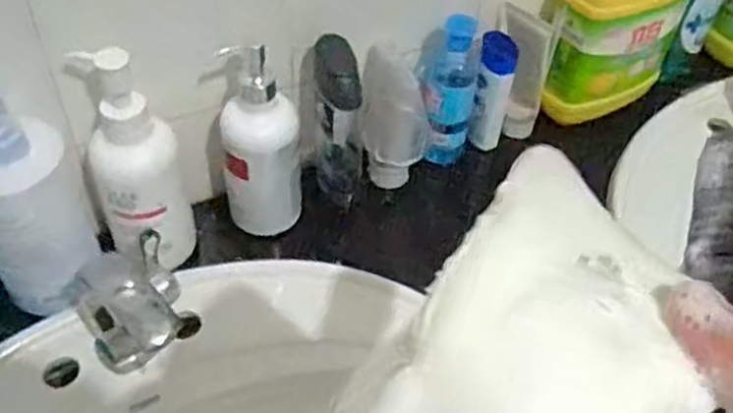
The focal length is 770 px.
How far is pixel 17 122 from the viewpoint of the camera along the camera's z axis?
1.807 feet

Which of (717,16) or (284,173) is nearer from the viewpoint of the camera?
(284,173)

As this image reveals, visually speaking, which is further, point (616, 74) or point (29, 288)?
point (616, 74)

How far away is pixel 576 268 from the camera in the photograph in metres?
0.23

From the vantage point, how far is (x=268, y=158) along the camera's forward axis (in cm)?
65.9

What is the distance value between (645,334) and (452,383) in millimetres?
66

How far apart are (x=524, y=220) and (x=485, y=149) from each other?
583 millimetres

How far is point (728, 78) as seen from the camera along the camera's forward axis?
0.88 m

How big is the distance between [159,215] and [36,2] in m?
0.18

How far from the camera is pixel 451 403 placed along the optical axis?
0.21 meters

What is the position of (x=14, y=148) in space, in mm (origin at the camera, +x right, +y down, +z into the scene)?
(-255, -42, 555)

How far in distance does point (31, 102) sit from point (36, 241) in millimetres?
105

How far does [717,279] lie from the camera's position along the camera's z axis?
25.6 centimetres

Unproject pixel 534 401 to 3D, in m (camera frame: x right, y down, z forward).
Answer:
(0.044, 0.051, 0.202)

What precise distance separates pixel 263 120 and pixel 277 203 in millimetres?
86

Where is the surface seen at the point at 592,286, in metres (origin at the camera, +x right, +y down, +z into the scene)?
(0.068, 0.024, 0.232)

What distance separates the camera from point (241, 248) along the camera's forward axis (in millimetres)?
722

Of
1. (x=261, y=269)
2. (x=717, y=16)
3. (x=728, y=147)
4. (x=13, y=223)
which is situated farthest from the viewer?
(x=717, y=16)

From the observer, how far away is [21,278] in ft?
1.93

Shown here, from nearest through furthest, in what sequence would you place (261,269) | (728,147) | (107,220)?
(728,147), (107,220), (261,269)

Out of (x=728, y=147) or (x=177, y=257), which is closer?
(x=728, y=147)

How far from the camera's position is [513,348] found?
20.4cm

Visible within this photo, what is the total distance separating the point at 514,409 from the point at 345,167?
21.33 inches
